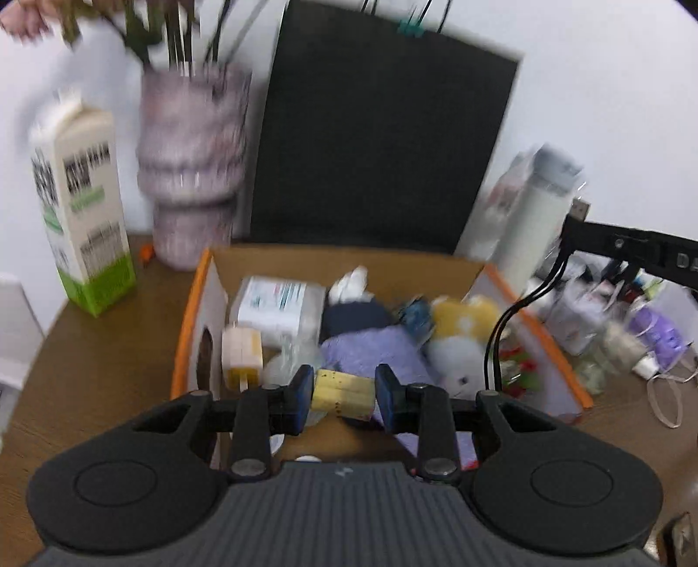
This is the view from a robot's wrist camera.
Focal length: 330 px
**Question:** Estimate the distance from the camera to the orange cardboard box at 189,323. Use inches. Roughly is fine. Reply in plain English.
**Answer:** Looking through the camera, the orange cardboard box at 189,323 is about 9 inches away.

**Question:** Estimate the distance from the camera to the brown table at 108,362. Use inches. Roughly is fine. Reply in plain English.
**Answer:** Looking through the camera, the brown table at 108,362 is about 10 inches away.

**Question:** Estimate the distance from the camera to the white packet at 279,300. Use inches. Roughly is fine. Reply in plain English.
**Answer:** Looking through the camera, the white packet at 279,300 is about 12 inches away.

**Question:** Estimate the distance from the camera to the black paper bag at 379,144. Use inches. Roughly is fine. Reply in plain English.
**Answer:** Looking through the camera, the black paper bag at 379,144 is about 12 inches away.

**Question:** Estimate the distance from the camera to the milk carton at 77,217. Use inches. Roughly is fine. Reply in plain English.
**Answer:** Looking through the camera, the milk carton at 77,217 is about 8 inches away.

